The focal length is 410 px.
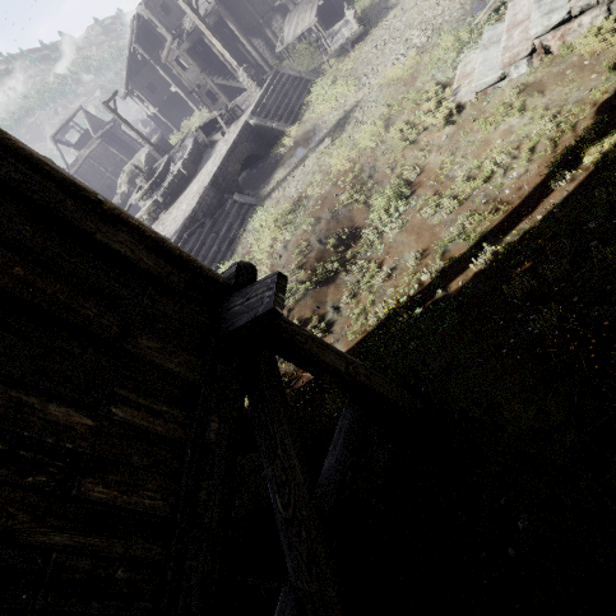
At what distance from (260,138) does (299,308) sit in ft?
37.1

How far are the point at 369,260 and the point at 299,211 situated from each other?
3.85 meters

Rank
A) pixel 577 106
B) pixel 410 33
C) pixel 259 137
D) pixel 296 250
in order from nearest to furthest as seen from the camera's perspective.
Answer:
1. pixel 577 106
2. pixel 296 250
3. pixel 410 33
4. pixel 259 137

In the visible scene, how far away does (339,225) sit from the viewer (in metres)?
11.8

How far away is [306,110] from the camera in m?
18.2

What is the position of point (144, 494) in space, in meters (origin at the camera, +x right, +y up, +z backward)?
(-0.98, -1.11, -2.43)

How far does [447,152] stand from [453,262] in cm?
382

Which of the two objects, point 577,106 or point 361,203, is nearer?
point 577,106

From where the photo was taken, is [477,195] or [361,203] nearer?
[477,195]

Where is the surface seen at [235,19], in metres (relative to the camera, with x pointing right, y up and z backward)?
(-4.77, 18.91, -26.26)

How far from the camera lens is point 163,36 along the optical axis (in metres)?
35.1

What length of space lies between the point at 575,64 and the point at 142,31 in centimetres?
4263

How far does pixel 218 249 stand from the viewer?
49.5 feet

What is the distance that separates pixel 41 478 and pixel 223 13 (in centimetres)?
2890

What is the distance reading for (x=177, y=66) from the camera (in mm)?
28430

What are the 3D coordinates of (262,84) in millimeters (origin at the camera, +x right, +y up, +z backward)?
(-2241, 10866, -19560)

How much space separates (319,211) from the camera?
12.4m

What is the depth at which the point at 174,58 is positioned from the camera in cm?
2786

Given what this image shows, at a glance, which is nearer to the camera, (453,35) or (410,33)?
(453,35)

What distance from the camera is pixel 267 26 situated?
84.8ft

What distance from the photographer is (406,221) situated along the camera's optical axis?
10.1 m

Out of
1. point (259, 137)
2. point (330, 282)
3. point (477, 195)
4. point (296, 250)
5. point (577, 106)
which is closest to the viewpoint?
point (577, 106)

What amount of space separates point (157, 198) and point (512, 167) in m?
15.2
